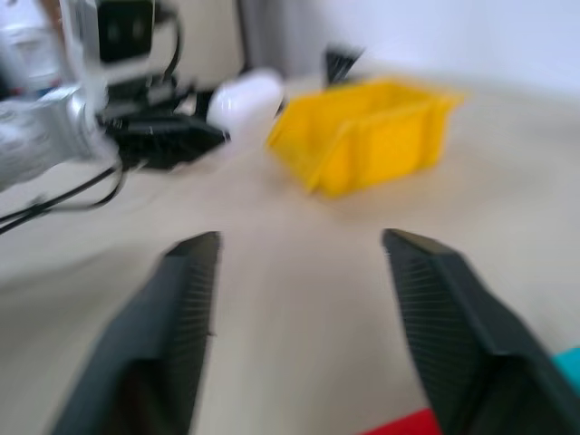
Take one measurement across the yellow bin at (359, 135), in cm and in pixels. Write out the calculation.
Physical span ≈ 18.6 cm
Edge pixels: (279, 158), (451, 109)
Apparent span = √((451 - 279)² + (158 - 109)²) = 179 px
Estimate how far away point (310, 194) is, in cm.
38.4
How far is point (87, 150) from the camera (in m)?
0.278
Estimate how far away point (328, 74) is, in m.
0.721
